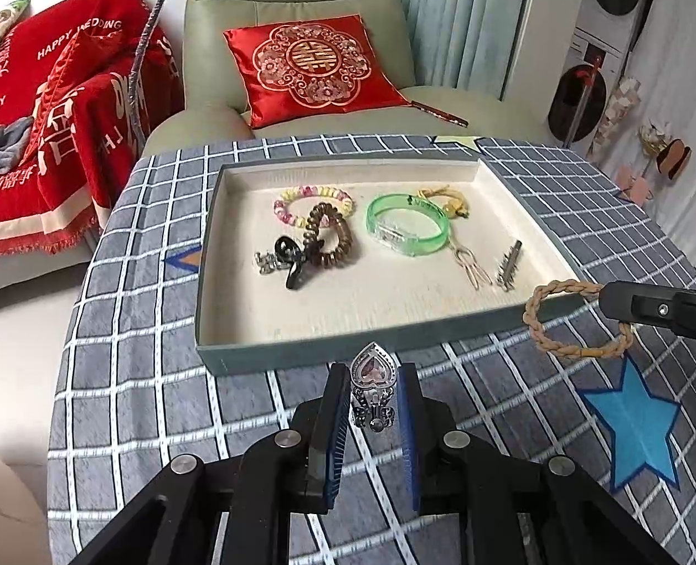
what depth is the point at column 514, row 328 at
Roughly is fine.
237 mm
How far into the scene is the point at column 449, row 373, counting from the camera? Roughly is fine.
211 mm
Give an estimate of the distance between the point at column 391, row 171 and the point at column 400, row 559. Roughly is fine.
344 mm
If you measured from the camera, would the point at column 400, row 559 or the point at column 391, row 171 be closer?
the point at column 400, row 559
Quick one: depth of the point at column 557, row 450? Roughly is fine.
171 mm
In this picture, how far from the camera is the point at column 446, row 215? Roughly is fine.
301 mm
